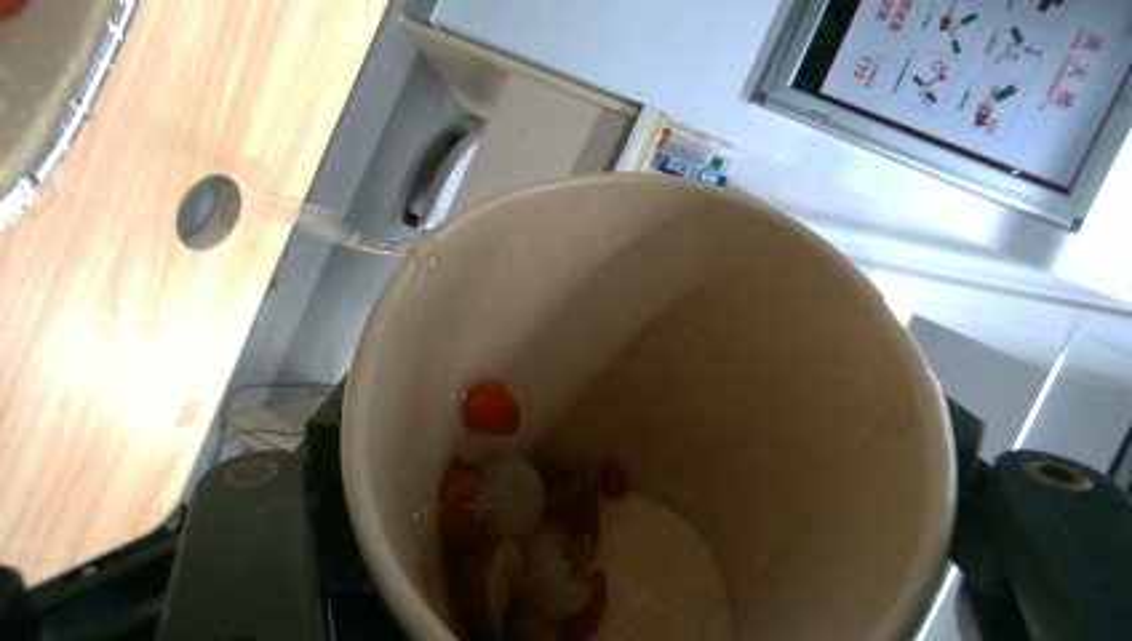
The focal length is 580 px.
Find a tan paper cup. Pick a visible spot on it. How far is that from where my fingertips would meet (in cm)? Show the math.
Where the fingertips would meet: pixel (610, 354), depth ~ 11.2 cm
Tan paper cup: pixel (700, 353), depth ~ 11.8 cm
Forward = object depth - fingertip depth = 11.8 - 11.2 = 0.6 cm
Right of the fingertips ~ 1.9 cm
Down from the fingertips ~ 0.0 cm
Total distance = sqrt(forward**2 + right**2 + down**2) = sqrt(0.6**2 + 1.9**2 + 0.0**2) = 2.0 cm
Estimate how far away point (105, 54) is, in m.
0.129
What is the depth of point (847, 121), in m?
1.340
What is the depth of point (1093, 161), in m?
1.263
